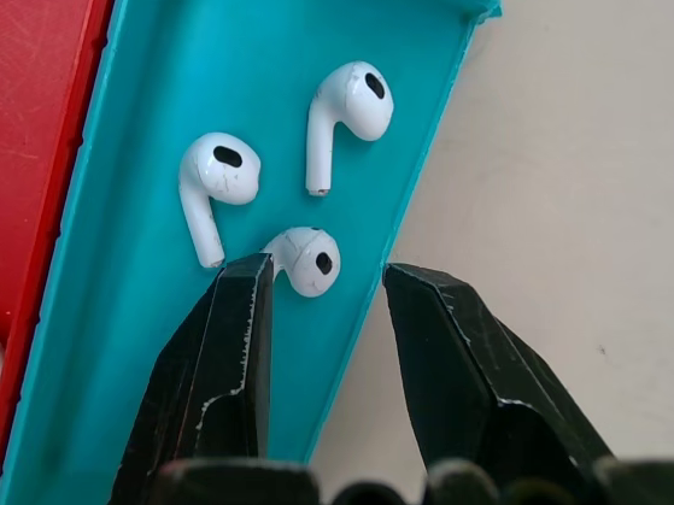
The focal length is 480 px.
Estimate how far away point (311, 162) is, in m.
0.12
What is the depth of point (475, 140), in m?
0.12
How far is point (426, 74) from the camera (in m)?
0.12
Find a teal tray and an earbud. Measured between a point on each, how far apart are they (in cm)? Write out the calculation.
Teal tray: pixel (207, 68), depth ≈ 10.6 cm
Earbud: pixel (306, 258), depth ≈ 11.2 cm
Gap in the image plane ≈ 4.8 cm
Depth gap = 11.2 - 10.6 = 0.6 cm
Straight-line distance = sqrt(gap in the image plane^2 + depth gap^2) = sqrt(4.8^2 + 0.6^2) = 4.8 cm
